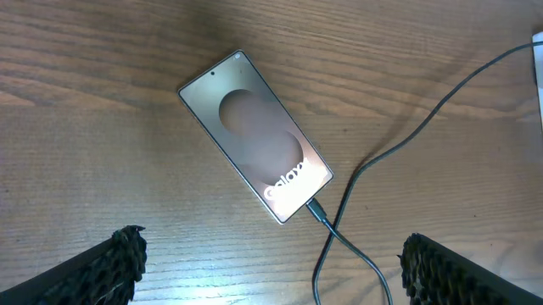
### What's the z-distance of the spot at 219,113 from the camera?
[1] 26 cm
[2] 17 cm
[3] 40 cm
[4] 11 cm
1

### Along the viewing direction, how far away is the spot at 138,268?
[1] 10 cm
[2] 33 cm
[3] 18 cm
1

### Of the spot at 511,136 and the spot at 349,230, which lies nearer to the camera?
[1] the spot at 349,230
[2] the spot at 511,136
1

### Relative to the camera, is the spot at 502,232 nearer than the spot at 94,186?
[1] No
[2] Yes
1

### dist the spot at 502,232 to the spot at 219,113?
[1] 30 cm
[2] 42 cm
2

